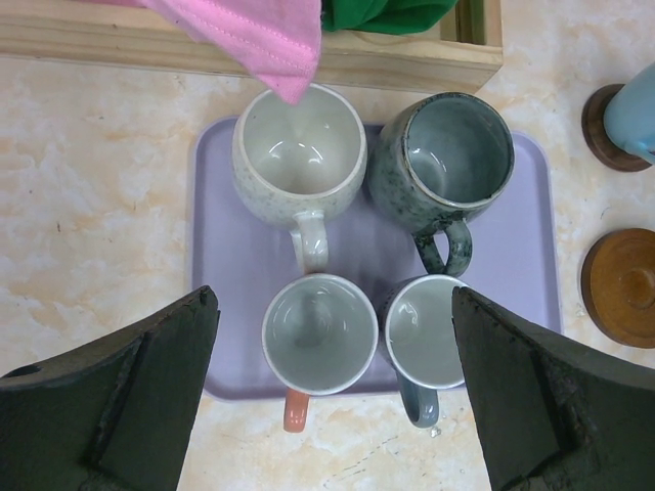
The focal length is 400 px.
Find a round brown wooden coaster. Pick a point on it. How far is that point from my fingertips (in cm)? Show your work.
Where the fingertips would meet: pixel (335, 297), depth ≈ 14.9 cm
Round brown wooden coaster: pixel (619, 263), depth ≈ 36.2 cm
Ahead = object depth - fingertip depth = 36.2 - 14.9 = 21.3 cm
Right of the fingertips ≈ 26.2 cm
Down from the fingertips ≈ -0.3 cm
Distance = √(ahead² + right² + down²) = √(21.3² + 26.2² + (-0.3)²) = 33.8 cm
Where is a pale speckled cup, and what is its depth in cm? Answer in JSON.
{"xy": [299, 155], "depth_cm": 32.5}
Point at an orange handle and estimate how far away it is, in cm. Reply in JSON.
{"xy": [297, 403], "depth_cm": 23.9}
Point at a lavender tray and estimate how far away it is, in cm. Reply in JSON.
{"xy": [244, 260], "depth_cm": 31.6}
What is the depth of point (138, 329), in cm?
10.1
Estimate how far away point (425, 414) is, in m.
0.255
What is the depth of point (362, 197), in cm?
33.8
